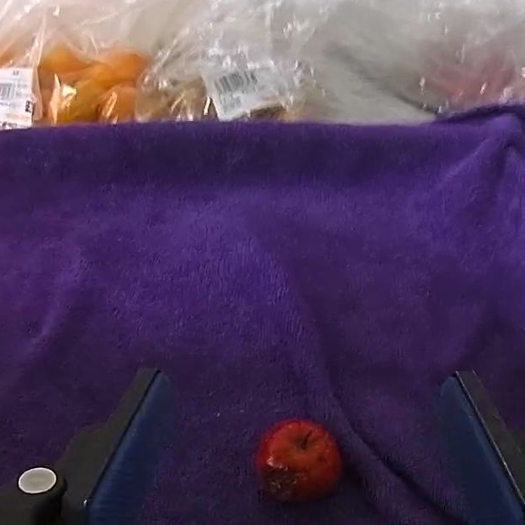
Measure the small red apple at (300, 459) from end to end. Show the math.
Actual size: about 2.3 cm
Edges: (256, 469), (339, 451)
Size in the image = sqrt((339 - 256)^2 + (469 - 451)^2) = 85 px
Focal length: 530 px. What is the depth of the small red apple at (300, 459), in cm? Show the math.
Depth = focal length * actual size / size in the image = 530 * 2.3 / 85 = 14.3 cm
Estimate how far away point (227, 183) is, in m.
0.25
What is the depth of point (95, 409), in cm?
16.0
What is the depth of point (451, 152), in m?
0.24
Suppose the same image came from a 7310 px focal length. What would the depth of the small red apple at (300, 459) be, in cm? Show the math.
Depth = focal length * actual size / size in the image = 7310 * 2.3 / 85 = 197.8 cm
